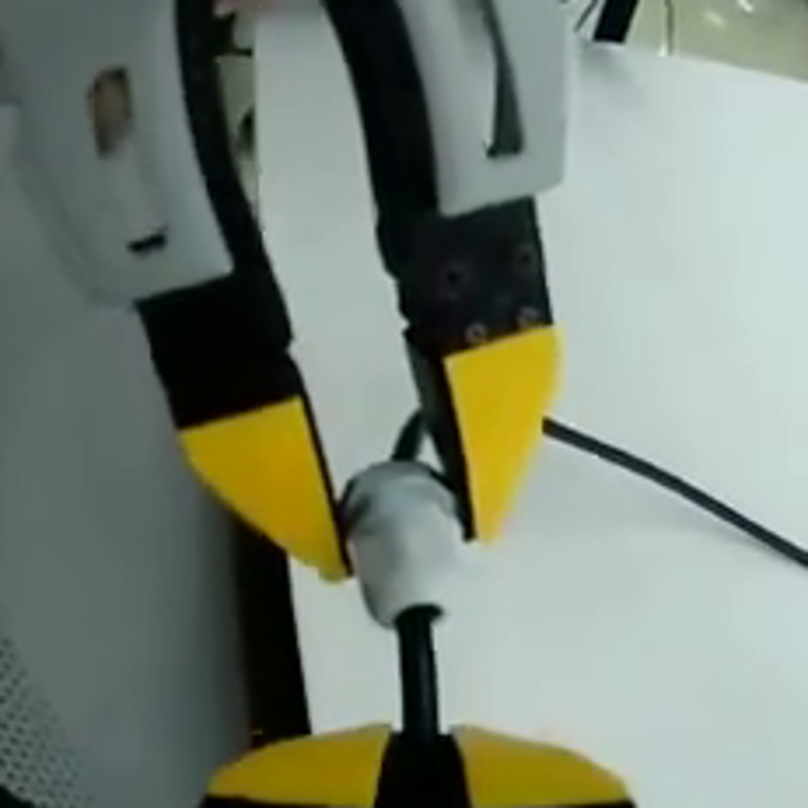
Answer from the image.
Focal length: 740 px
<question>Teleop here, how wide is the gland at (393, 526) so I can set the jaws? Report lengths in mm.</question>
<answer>20 mm</answer>
